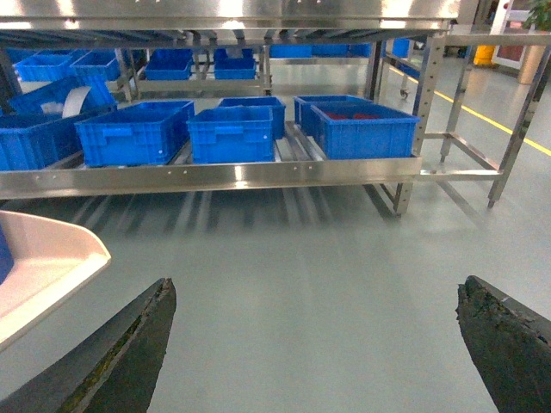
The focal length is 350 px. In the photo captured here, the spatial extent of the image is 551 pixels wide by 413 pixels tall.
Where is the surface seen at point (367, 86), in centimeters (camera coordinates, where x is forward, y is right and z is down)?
(196.1, 48.6, -72.7)

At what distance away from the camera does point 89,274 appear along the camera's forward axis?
0.288 metres

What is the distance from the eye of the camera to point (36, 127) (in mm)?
1234

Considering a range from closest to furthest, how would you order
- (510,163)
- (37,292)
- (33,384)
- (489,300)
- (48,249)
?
1. (33,384)
2. (489,300)
3. (37,292)
4. (48,249)
5. (510,163)

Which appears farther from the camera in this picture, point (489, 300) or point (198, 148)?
point (198, 148)

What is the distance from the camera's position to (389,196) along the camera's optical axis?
1.745 m

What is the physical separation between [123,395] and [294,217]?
5.234ft

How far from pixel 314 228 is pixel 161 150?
0.737 meters

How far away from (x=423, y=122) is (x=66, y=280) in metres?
1.415

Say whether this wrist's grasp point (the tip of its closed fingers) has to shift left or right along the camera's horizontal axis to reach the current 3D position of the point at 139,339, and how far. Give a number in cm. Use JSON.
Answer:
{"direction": "left", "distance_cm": 4.2}

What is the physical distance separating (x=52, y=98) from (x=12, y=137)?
22.70 inches

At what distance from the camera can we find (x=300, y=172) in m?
1.326

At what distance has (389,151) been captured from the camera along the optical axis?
135.7 centimetres

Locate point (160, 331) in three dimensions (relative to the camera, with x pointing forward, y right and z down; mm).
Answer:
(90, -32, 31)

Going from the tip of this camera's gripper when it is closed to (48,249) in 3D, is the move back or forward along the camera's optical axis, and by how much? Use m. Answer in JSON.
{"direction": "forward", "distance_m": 0.207}

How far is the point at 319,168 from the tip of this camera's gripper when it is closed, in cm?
124.9

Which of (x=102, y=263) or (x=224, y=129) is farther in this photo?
(x=224, y=129)

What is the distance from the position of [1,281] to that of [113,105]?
6.344ft

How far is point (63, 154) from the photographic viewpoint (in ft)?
4.632

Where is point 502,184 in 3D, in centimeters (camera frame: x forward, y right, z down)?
(169.0, 108.7, -14.4)

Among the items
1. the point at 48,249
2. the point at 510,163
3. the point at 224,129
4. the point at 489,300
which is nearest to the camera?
the point at 489,300

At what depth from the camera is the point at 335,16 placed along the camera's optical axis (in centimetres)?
105.2

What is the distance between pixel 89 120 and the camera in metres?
1.381

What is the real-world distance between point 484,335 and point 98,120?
5.399 feet

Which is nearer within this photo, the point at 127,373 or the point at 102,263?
the point at 127,373

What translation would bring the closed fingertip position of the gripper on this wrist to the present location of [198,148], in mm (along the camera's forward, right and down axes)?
(1207, -325, -271)

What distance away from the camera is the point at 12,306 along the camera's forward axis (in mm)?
262
